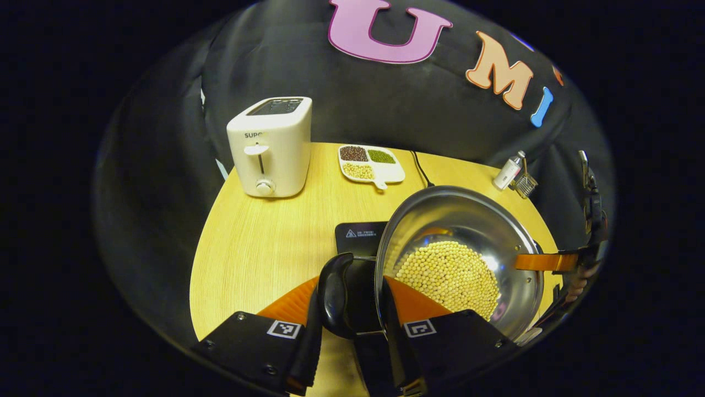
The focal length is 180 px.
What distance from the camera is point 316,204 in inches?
12.00

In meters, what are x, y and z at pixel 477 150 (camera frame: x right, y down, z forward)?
(0.487, -0.227, 0.537)

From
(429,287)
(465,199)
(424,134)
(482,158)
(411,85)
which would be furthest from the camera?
(482,158)

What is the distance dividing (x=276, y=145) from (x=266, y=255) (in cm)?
17.7

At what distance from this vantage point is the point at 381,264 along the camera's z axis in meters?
0.123

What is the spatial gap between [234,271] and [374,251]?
0.199 meters

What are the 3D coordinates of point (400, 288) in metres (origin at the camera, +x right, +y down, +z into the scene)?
(0.033, 0.070, 0.108)

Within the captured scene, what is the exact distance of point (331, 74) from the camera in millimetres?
317

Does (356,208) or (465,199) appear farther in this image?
(356,208)

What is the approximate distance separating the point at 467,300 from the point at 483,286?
0.040 metres

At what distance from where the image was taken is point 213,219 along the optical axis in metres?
0.234

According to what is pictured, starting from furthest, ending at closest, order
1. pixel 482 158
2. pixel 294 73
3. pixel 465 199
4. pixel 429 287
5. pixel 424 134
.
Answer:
pixel 482 158 → pixel 424 134 → pixel 294 73 → pixel 465 199 → pixel 429 287

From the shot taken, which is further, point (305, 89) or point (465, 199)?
point (305, 89)

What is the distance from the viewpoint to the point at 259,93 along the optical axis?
330mm

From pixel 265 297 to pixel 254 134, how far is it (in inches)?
9.75

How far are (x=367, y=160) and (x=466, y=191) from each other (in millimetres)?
265

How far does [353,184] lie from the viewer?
0.359m

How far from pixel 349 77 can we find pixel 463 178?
46.8 cm

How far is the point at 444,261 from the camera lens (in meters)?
0.192

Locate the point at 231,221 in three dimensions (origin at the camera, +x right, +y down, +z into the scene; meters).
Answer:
(-0.205, 0.037, 0.242)

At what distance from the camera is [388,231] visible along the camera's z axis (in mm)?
141

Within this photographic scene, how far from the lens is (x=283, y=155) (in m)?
0.236

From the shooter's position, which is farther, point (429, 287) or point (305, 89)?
point (305, 89)
